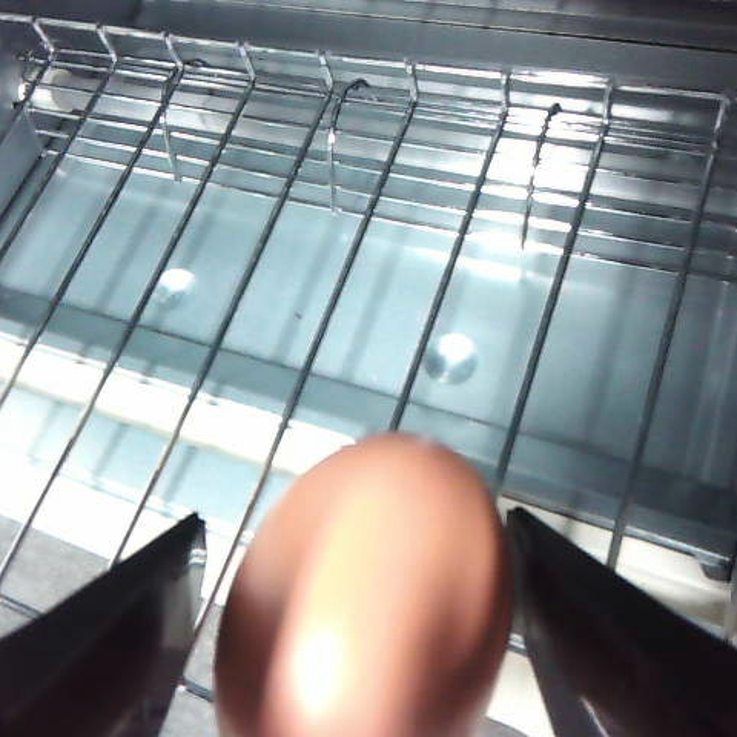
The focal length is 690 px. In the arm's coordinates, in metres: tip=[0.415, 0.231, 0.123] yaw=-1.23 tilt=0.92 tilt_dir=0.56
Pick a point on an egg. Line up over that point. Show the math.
Egg: at (367, 590)
Spot straight below the gripper: (360, 532)
Error right in the picture ≈ 0.005 m
Error up in the picture ≈ -0.013 m
Picture right, in the arm's axes = (cos(yaw), sin(yaw)) = (cos(-1.23), sin(-1.23)) = (0.334, -0.942)
Picture up, in the arm's axes = (-sin(yaw), cos(yaw)) = (0.942, 0.334)
Move = error right × picture right + error up × picture up = 0.005 × (0.334, -0.942) + (-0.013) × (0.942, 0.334) = (-0.011, -0.009) m
Goal = tip + move = (0.415, 0.231) + (-0.011, -0.009) = (0.404, 0.222) m
Distance to move = √((-0.011)² + (-0.009)²) = 0.014 m
Lined up before moving (within 0.02 m)? 0.014 < 0.02, so yes
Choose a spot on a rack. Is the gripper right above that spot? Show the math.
Rack: at (338, 292)
Spot straight below the gripper: (360, 532)
Error right in the picture ≈ -0.022 m
Error up in the picture ≈ 0.094 m
Picture right, in the arm's axes = (cos(yaw), sin(yaw)) = (cos(-1.23), sin(-1.23)) = (0.334, -0.942)
Picture up, in the arm's axes = (-sin(yaw), cos(yaw)) = (0.942, 0.334)
Move = error right × picture right + error up × picture up = -0.022 × (0.334, -0.942) + 0.094 × (0.942, 0.334) = (0.081, 0.052) m
Goal = tip + move = (0.415, 0.231) + (0.081, 0.052) = (0.496, 0.283) m
Distance to move = √(0.081² + 0.052²) = 0.096 m
Lined up (within 0.02 m)? 0.096 ≥ 0.02, so no
